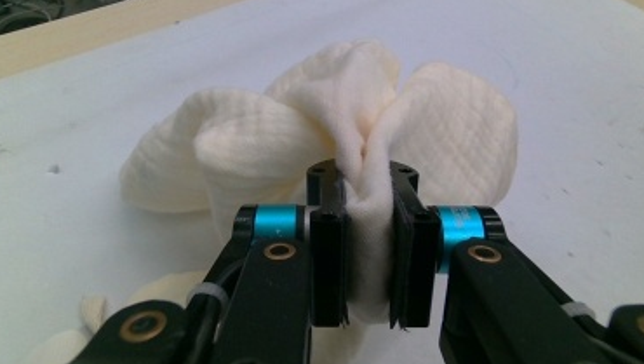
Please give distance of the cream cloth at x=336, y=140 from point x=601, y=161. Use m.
Close to 0.254 metres.
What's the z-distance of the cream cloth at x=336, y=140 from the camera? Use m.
Roughly 0.100 metres from the viewpoint.
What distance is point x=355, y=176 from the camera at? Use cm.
It's roughly 9.4 centimetres from the lens.
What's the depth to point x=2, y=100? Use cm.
It's roughly 23.7 centimetres from the lens.
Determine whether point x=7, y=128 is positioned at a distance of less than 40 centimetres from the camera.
Yes
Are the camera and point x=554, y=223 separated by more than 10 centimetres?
Yes
